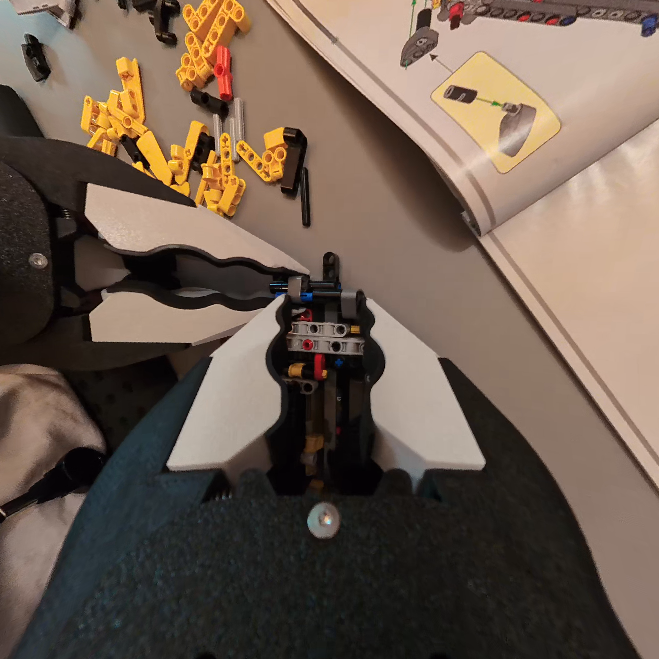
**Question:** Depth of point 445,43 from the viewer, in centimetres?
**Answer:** 11.6 centimetres

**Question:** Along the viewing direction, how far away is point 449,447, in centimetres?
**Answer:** 6.6 centimetres

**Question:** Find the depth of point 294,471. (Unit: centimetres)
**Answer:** 17.1 centimetres

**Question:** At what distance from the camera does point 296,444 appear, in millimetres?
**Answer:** 167 millimetres

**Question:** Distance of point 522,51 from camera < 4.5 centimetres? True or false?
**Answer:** False

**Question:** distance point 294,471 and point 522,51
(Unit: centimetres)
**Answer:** 22.5 centimetres

